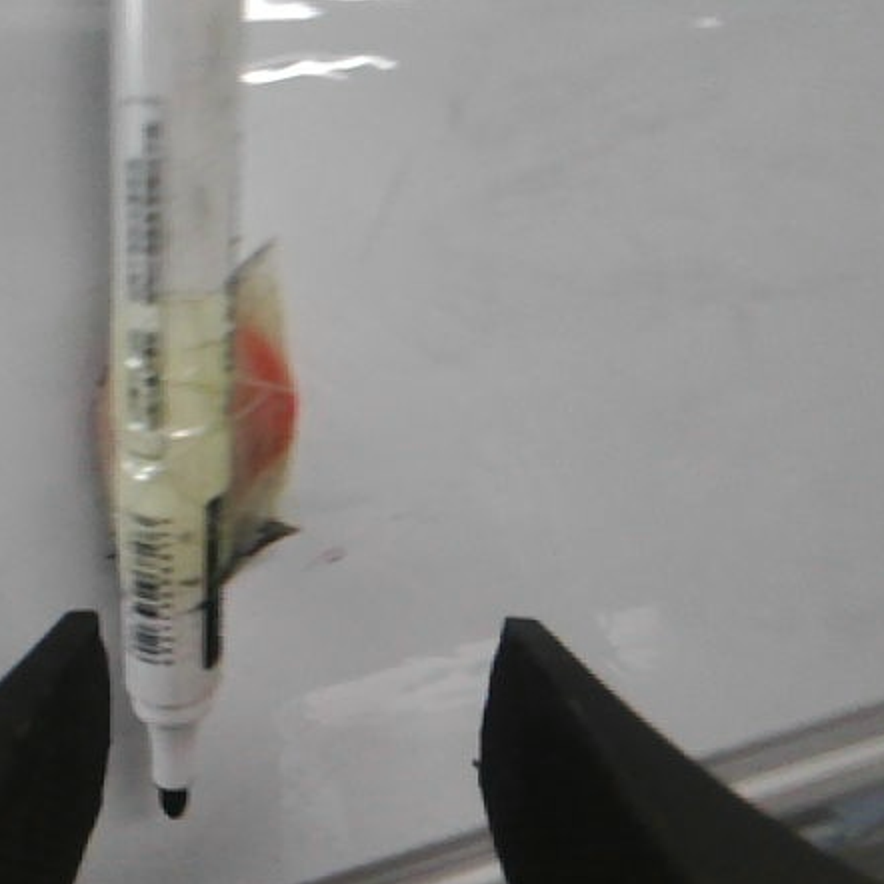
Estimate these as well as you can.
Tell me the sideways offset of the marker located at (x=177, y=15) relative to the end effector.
Approximately 13 millimetres left.
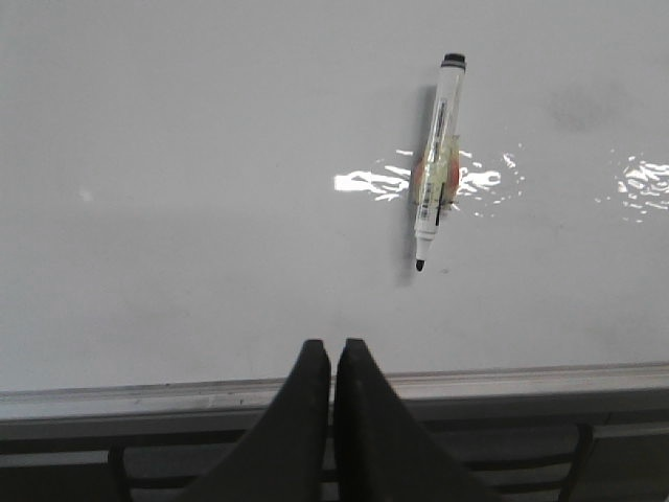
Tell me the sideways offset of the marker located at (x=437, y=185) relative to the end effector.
Approximately 66 millimetres right.
